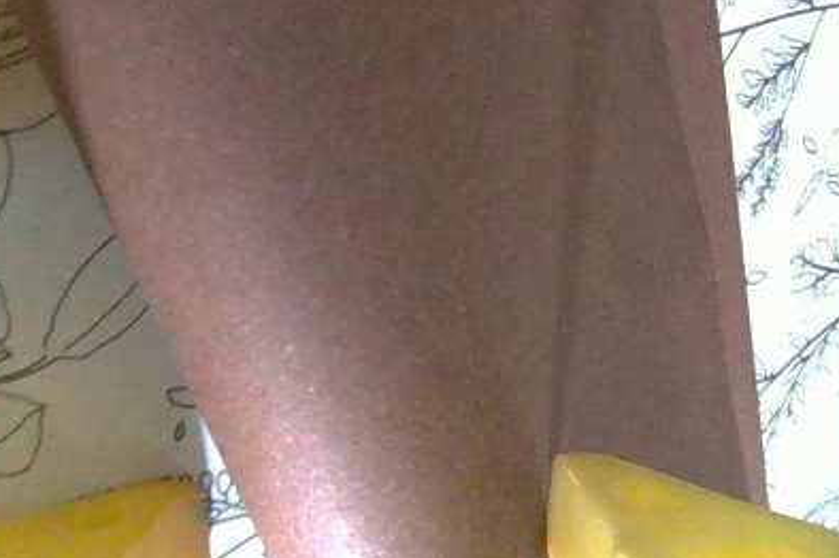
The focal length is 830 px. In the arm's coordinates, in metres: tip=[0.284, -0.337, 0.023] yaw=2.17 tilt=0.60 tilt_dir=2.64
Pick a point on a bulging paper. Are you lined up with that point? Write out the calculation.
Bulging paper: at (369, 69)
Going straight down, the gripper lands at: (356, 488)
Error right in the image ~ 0.002 m
Error up in the image ~ 0.049 m
Image right, in the arm's axes = (cos(yaw), sin(yaw)) = (cos(2.17), sin(2.17)) = (-0.564, 0.826)
Image up, in the arm's axes = (-sin(yaw), cos(yaw)) = (-0.826, -0.564)
Move = error right * image right + error up * image up = 0.002 * (-0.564, 0.826) + 0.049 * (-0.826, -0.564) = (-0.042, -0.026) m
Target = tip + move = (0.284, -0.337) + (-0.042, -0.026) = (0.242, -0.363) m
Length of the move = sqrt((-0.042)**2 + (-0.026)**2) = 0.049 m
Lined up (within 0.02 m)? 0.049 >= 0.02, so no
